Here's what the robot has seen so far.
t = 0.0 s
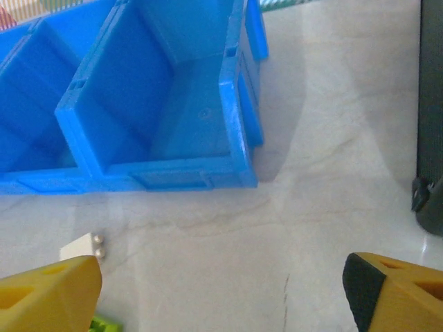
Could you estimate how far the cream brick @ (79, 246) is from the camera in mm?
Close to 274 mm.
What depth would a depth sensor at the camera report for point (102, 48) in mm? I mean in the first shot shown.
The depth is 268 mm.
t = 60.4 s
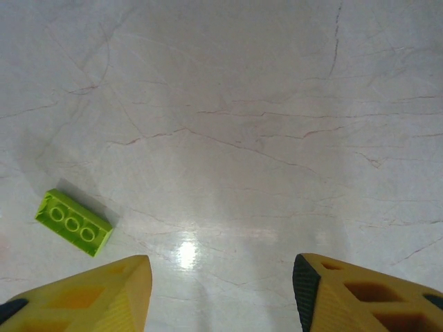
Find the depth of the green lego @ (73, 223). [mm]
I'd estimate 242 mm.
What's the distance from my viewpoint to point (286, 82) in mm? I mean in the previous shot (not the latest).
318 mm or so.
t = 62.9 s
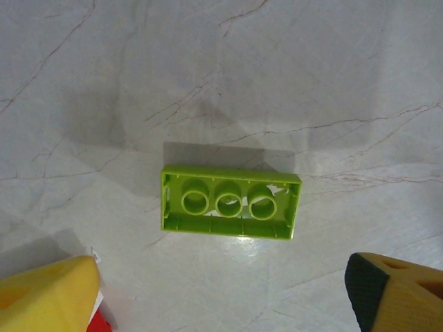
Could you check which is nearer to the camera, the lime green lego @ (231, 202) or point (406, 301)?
The nearer one is point (406, 301).
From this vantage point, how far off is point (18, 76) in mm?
Roughly 124 mm from the viewpoint.
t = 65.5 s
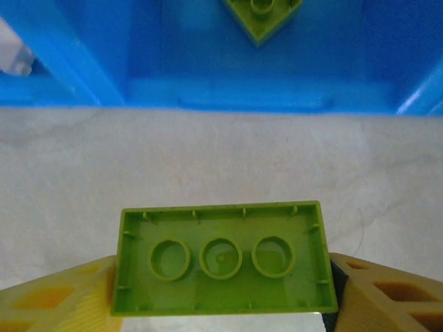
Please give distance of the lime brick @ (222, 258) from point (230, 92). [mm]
About 81 mm apart.
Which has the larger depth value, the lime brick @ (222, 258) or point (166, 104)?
That would be point (166, 104).
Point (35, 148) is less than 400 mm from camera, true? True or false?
True.
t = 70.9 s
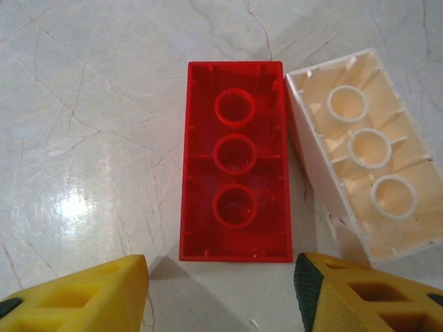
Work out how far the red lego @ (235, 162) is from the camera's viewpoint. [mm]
Somewhere near 93 mm.
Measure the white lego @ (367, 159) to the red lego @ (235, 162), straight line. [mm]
It's about 42 mm.
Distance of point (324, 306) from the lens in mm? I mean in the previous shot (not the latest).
80 mm or so.
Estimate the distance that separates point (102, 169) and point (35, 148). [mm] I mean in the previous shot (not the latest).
Approximately 57 mm.
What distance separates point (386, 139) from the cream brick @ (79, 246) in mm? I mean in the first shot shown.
Close to 311 mm.
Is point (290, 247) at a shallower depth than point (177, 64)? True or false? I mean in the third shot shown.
False.
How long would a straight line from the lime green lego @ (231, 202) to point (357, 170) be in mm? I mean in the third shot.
About 65 mm apart.
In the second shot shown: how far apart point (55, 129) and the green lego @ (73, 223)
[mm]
About 84 mm.
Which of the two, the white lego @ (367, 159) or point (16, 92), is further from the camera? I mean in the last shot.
It would be point (16, 92).
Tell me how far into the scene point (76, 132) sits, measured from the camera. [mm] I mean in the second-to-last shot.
Roughly 205 mm.
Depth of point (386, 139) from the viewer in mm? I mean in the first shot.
Looks like 242 mm.
